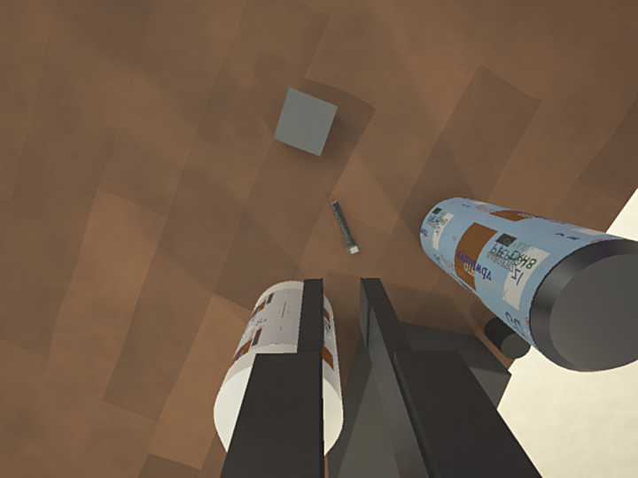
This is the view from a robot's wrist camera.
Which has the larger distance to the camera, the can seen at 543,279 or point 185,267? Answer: Point 185,267
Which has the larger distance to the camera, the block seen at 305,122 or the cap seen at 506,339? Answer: The cap
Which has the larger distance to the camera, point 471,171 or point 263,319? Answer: Point 471,171
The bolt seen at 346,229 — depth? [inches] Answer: 9.1 in
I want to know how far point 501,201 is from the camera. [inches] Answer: 9.2 in
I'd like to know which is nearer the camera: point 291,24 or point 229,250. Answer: Point 291,24
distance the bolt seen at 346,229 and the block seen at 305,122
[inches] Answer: 3.2 in
